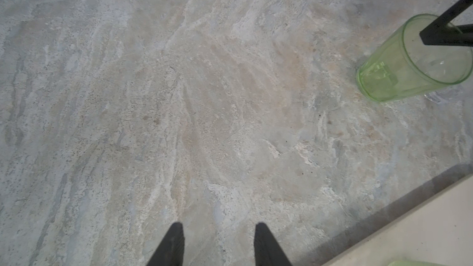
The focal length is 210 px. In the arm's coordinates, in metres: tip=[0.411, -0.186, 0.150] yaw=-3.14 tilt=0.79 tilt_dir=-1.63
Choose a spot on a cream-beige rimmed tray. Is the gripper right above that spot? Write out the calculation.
Cream-beige rimmed tray: pixel (467, 230)
Where the gripper would land: (211, 207)
Offset right in the picture ≈ 0.290 m
Offset up in the picture ≈ -0.025 m
Picture right, in the arm's axes = (cos(yaw), sin(yaw)) = (cos(-3.14), sin(-3.14)) = (-1.000, -0.002)
Picture up, in the arm's axes = (-sin(yaw), cos(yaw)) = (0.002, -1.000)
Move = offset right × picture right + offset up × picture up = 0.290 × (-1.000, -0.002) + (-0.025) × (0.002, -1.000) = (-0.290, 0.024) m
Target = tip + move = (0.411, -0.186) + (-0.290, 0.024) = (0.121, -0.162) m
Distance to move = √((-0.290)² + 0.024²) = 0.291 m
Lined up (within 0.02 m)? 0.291 ≥ 0.02, so no
